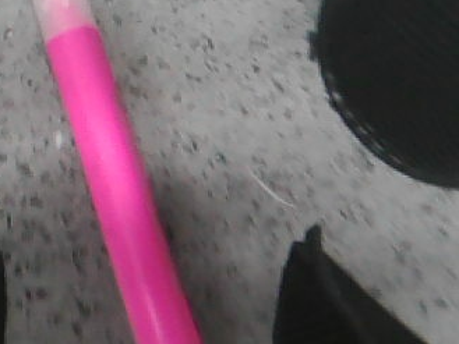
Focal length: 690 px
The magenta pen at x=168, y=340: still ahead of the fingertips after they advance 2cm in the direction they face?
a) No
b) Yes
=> b
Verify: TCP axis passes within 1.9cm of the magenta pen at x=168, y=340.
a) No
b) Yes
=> a
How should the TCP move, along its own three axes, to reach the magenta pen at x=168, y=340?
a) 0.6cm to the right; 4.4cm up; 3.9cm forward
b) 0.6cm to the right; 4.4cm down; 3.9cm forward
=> b
